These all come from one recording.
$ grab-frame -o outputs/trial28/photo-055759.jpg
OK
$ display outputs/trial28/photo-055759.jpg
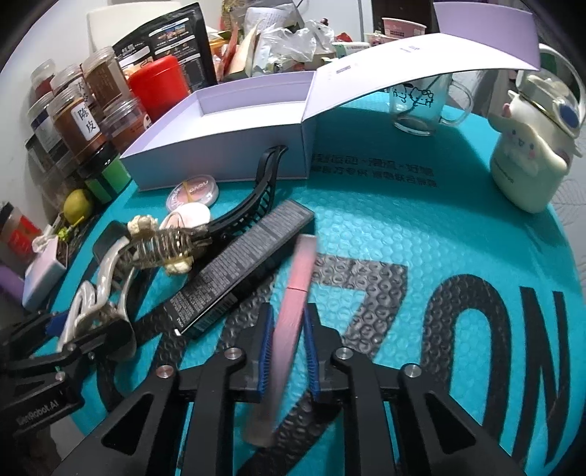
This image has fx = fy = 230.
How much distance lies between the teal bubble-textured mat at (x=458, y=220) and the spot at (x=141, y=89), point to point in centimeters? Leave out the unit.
45
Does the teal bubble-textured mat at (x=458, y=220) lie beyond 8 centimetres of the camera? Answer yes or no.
Yes
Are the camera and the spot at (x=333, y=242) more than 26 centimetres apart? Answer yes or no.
No
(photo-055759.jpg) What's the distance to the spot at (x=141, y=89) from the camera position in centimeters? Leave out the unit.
24
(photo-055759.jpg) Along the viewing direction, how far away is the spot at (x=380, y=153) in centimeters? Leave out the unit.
20
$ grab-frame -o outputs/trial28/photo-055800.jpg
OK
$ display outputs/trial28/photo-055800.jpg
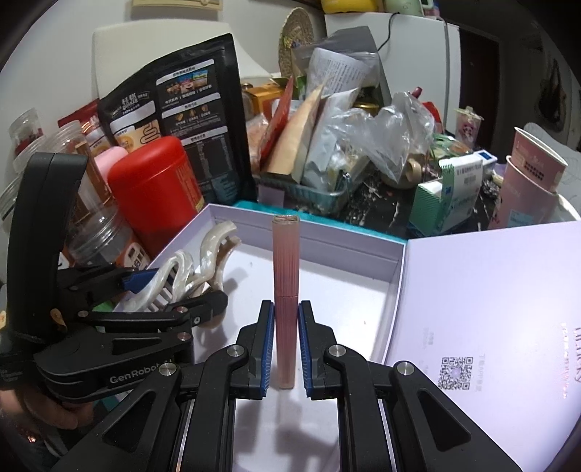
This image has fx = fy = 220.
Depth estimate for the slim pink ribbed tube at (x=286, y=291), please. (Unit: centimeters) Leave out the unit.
11
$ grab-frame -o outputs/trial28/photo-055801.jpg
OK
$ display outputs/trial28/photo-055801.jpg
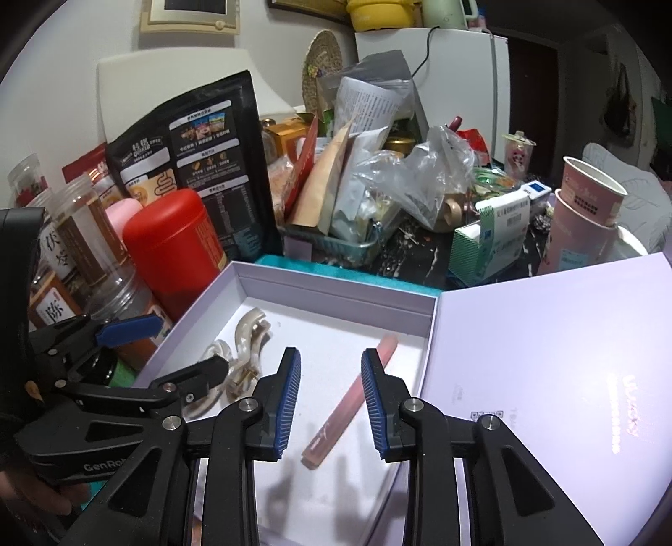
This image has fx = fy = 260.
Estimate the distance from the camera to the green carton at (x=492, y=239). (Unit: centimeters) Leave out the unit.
24
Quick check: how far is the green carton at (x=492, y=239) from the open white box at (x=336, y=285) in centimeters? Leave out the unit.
18
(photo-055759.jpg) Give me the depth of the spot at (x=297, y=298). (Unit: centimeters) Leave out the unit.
12
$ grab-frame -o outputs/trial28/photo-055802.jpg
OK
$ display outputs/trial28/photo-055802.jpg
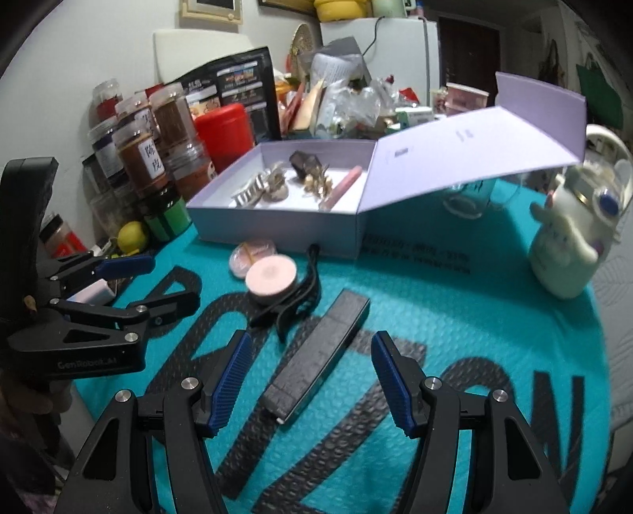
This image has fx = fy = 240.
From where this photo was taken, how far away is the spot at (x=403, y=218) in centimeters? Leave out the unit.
29
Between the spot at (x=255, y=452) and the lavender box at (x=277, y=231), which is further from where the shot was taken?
lavender box at (x=277, y=231)
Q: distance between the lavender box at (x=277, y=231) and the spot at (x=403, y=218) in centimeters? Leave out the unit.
16
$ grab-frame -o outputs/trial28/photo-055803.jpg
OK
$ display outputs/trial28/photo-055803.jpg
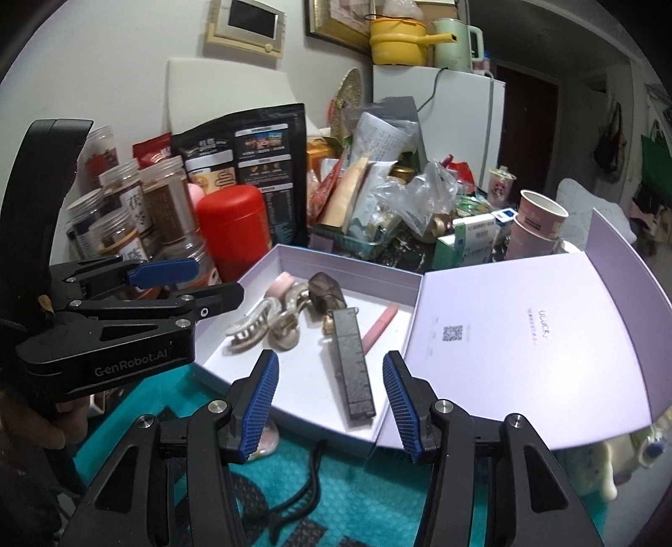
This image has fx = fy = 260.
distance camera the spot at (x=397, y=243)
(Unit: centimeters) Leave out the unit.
50
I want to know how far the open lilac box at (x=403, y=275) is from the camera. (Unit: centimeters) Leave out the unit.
33
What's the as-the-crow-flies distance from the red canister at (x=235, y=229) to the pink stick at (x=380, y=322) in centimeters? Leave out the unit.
22
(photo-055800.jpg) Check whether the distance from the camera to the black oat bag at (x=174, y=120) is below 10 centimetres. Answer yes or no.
No
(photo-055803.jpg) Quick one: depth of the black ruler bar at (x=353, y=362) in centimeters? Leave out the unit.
25
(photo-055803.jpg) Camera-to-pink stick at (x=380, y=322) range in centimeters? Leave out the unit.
32
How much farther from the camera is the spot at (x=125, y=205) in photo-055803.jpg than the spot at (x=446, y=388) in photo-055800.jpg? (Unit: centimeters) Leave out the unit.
16
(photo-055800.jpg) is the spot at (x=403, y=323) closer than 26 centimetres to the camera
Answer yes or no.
Yes
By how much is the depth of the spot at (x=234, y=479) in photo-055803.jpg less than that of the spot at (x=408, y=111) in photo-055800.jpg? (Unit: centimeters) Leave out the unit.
6
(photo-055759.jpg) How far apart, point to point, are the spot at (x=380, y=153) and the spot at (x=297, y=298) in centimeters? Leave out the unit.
17
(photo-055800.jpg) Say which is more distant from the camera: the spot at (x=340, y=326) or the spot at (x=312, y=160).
spot at (x=312, y=160)
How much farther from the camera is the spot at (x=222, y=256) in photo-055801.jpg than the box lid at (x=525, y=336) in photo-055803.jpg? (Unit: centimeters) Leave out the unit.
11
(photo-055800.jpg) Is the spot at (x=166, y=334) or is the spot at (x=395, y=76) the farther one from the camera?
spot at (x=395, y=76)
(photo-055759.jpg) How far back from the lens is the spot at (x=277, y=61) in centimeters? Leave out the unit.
33
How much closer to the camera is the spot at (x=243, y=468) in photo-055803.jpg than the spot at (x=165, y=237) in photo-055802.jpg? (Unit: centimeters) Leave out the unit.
14
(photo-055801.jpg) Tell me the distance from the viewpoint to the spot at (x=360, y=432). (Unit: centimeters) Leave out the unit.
18
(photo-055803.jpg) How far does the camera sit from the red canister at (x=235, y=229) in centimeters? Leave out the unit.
32
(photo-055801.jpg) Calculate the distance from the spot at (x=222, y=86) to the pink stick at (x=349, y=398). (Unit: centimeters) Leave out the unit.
36
